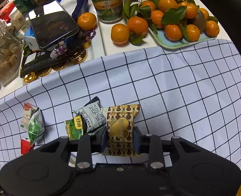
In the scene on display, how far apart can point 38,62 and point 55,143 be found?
22.2cm

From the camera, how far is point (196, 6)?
16.8 centimetres

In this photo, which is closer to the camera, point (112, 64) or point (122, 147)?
point (122, 147)

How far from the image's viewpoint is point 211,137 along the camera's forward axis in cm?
17.9

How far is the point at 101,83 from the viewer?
0.221 metres

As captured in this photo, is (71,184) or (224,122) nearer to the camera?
(71,184)

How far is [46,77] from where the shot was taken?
197mm

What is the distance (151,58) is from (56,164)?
8.66 inches

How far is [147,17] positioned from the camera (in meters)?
0.209

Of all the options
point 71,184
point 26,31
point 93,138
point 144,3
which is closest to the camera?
point 71,184

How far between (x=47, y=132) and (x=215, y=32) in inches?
16.93

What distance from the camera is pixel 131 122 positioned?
0.134m

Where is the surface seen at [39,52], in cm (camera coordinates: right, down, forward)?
(-18.6, -10.6, 22.8)

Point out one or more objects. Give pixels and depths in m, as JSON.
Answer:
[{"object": "gold-and-brown heart-patterned packet", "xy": [120, 123], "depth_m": 0.134}, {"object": "grey packet", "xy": [93, 117], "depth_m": 0.180}, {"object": "phone", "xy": [50, 22], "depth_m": 0.175}, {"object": "labelled jar", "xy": [108, 6], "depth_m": 0.199}]

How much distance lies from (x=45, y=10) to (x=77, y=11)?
3.10 inches

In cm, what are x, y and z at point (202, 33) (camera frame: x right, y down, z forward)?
(20.0, -16.0, 22.8)

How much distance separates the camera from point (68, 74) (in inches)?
7.93

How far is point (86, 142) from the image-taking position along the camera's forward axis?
0.080m
